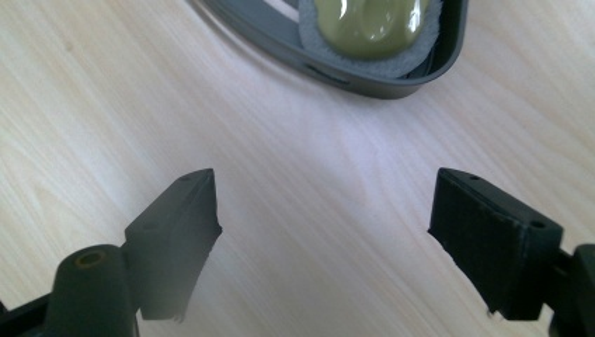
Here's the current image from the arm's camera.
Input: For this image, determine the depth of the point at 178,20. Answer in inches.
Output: 7.8 inches
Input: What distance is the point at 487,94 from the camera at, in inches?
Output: 7.7 inches
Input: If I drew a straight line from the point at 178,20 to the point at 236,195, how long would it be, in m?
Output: 0.121 metres
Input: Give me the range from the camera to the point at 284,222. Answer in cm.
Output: 20.2 centimetres
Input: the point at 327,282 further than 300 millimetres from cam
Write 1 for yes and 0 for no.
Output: 0
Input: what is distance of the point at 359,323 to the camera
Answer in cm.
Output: 20.4 centimetres
